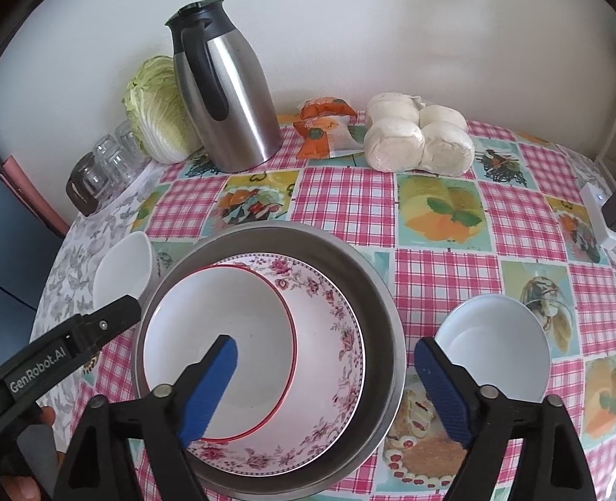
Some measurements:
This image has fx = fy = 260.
Camera distance of the square white bowl at pixel (124, 265)? [mm] Number only. 282
What's the spatial distance between the orange packet at pixel (323, 128) and the square white bowl at pixel (124, 265)? [mm] Number only. 329
Find the depth of the spot at pixel (544, 282). [mm] Number only. 202
Is the orange packet at pixel (323, 128) more than 200 millimetres from where the picture was taken? Answer yes or no. Yes.
The cabbage at pixel (159, 109) nearer to the lens than the red-rimmed white bowl at pixel (252, 334)? Answer yes or no. No.
distance camera the floral plate at pixel (323, 365)
[mm] Number only. 185
Report the depth value at the round white bowl at pixel (493, 349). [mm] Number only. 166
